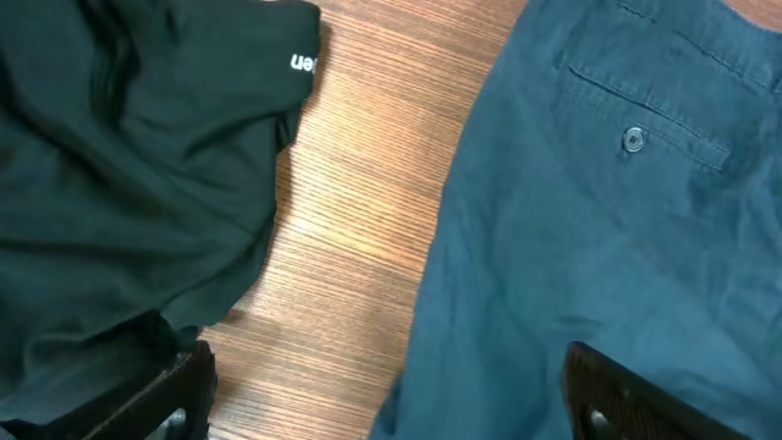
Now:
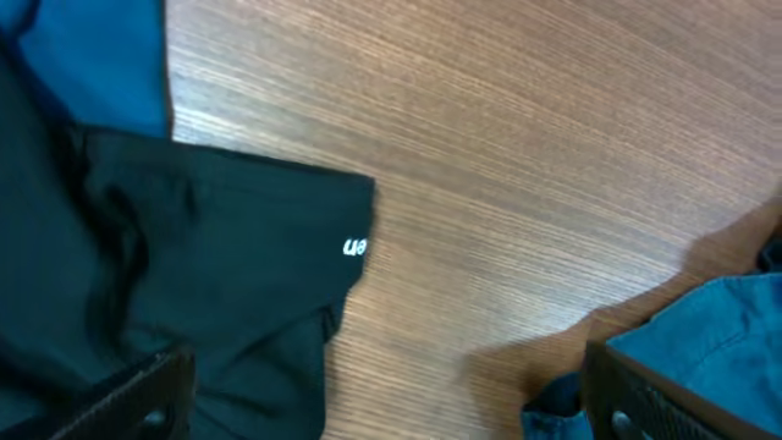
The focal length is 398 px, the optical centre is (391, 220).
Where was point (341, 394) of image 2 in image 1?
[294, 195]
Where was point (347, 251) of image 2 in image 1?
[294, 65]
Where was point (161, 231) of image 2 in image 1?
[149, 45]
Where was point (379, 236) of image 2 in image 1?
[330, 67]
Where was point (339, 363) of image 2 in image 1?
[293, 170]
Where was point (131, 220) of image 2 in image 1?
[123, 31]
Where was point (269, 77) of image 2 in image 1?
out of view
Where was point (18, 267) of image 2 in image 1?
[40, 49]
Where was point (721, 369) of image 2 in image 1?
[667, 211]
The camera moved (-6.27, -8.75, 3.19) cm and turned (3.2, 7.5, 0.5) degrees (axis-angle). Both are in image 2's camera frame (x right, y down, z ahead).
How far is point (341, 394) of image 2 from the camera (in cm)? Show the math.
Same point in image 1: (294, 195)
Lens distortion: small
With the camera's turn undone = (294, 195) rotated by (-3.2, -7.5, -0.5) degrees = (237, 218)
Disparity in y = 218 - 394 = -176 px
Pixels from centre = 218 - 220 = -2 px
Depth = (focal length * move down - pixels from centre * move ahead) / disparity = (398 * (-8.75) - (-2) * 3.19) / (-176) = (-3482.5 - (-6.38)) / (-176) = -3476.12 / (-176) = 19.8 cm
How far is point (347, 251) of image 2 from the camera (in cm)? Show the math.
Same point in image 1: (294, 65)
Lens distortion: small
With the camera's turn undone = (294, 65) rotated by (-3.2, -7.5, -0.5) degrees = (238, 85)
Disparity in y = 85 - 251 = -166 px
Pixels from centre = 85 - 220 = -135 px
Depth = (focal length * move down - pixels from centre * move ahead) / disparity = (398 * (-8.75) - (-135) * 3.19) / (-166) = (-3482.5 - (-430.65)) / (-166) = -3051.85 / (-166) = 18.4 cm
